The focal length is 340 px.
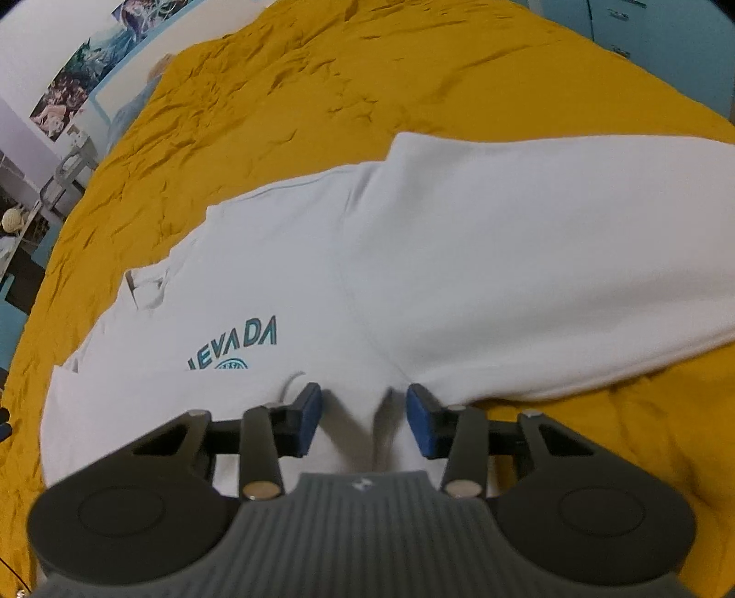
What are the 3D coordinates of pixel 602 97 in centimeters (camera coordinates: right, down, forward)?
(21.0, -18.8, 20.0)

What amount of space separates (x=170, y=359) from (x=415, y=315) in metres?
0.205

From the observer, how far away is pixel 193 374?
22.6 cm

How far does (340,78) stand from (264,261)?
1.190ft

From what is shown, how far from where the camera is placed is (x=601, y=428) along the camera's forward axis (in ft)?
0.363

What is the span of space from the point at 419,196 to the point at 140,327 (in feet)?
0.963

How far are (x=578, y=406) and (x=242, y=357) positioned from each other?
19.4cm

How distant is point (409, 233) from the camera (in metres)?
0.193

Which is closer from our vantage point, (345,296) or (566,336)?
(566,336)

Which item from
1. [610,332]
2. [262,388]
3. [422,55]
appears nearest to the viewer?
[610,332]

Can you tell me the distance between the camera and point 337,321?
0.624 ft

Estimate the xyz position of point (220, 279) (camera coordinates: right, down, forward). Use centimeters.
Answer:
(-11.9, -2.8, 26.8)

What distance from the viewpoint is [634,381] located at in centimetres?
11.4

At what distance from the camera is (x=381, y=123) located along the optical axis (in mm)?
291

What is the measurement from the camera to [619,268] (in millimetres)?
126

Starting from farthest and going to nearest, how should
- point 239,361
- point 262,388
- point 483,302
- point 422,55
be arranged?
1. point 422,55
2. point 239,361
3. point 262,388
4. point 483,302

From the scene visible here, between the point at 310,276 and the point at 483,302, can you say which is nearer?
the point at 483,302

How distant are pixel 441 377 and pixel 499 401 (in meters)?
0.028

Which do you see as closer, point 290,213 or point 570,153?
point 570,153

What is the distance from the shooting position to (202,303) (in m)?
0.264

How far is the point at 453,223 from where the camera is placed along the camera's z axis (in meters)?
0.182

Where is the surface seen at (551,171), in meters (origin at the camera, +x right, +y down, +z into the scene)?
(0.112, -0.084, 0.170)

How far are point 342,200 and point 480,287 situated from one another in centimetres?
13.4
